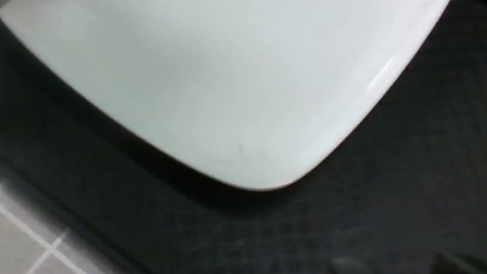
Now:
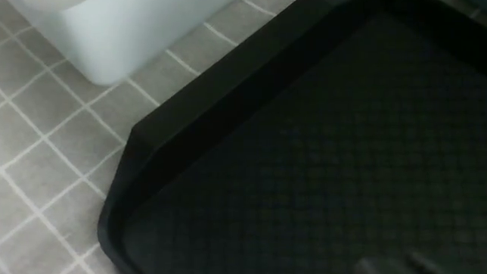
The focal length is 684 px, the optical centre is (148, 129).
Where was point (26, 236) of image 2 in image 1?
out of view
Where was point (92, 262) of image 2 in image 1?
out of view
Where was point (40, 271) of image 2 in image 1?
out of view
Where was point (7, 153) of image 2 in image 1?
out of view
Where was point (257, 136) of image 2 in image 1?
out of view
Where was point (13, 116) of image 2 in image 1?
out of view
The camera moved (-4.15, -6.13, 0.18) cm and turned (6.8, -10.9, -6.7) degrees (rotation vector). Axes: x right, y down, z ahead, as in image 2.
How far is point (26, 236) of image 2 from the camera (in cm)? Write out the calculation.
Same point in image 1: out of view, so can't triangulate
Depth by eye ≈ 45.8 cm
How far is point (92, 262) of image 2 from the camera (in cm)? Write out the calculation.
Same point in image 1: out of view, so can't triangulate
Depth by eye ≈ 44.2 cm
